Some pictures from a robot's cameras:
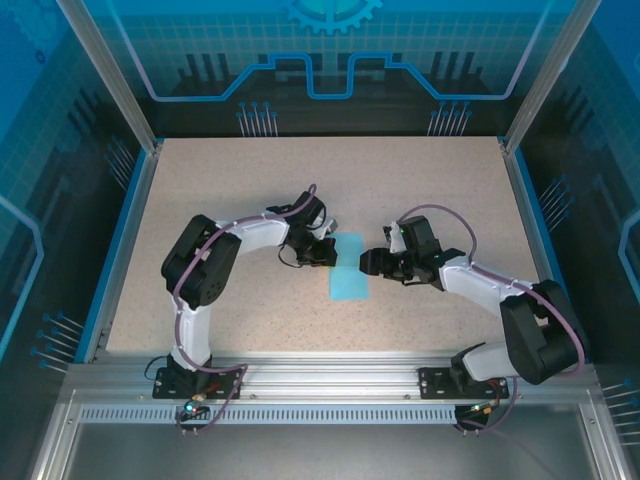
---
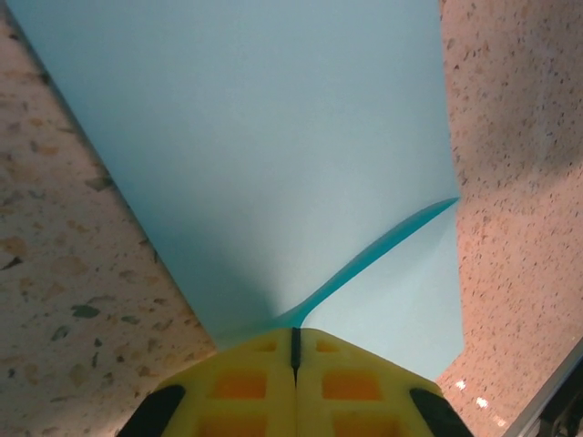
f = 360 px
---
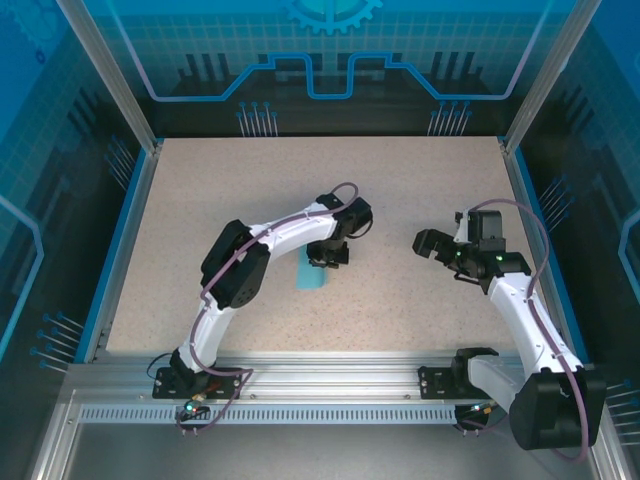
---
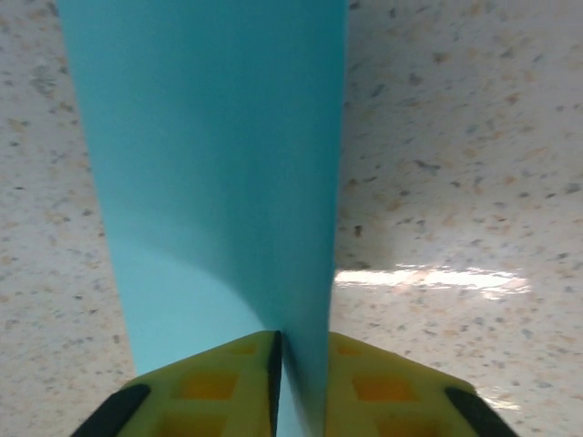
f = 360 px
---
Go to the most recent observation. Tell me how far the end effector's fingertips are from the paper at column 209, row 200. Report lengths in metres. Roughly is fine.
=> 0.05
